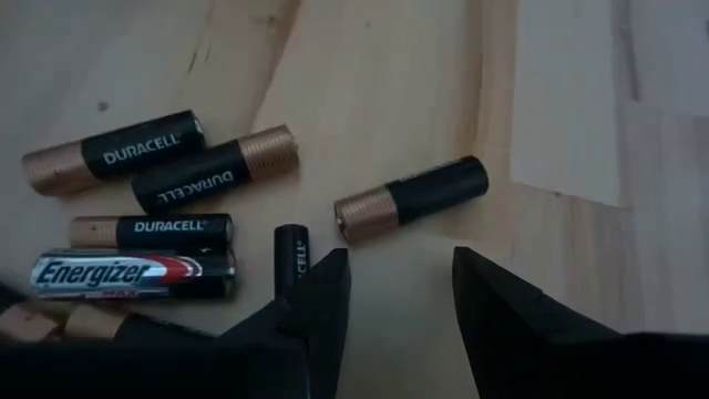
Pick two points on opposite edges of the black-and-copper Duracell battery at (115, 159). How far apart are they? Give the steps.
Real span ~ 1.3 cm
Opposite edges: (108, 132), (119, 175)
Span in the image = sqrt((119 - 108)**2 + (175 - 132)**2) = 44 px
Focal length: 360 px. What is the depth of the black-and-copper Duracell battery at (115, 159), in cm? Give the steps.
Distance = focal length * real span / span in the image = 360 * 1.3 / 44 = 10.6 cm
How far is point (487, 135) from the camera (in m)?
0.134
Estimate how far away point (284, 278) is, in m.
0.101
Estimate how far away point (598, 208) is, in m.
0.126
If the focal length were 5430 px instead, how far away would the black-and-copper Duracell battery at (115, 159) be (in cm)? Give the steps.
Distance = focal length * real span / span in the image = 5430 * 1.3 / 44 = 160.4 cm
